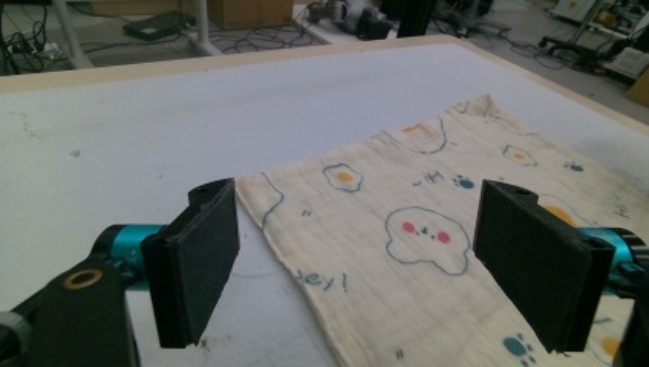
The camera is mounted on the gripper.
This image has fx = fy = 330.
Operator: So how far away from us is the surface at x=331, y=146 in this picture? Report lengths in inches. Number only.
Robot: 10.2
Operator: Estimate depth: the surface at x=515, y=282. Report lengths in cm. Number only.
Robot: 8.2
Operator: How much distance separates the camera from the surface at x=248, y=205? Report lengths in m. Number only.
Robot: 0.200
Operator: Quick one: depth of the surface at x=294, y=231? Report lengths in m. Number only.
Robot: 0.191
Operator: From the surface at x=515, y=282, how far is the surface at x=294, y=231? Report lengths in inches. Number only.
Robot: 5.0
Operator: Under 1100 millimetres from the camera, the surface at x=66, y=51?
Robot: no
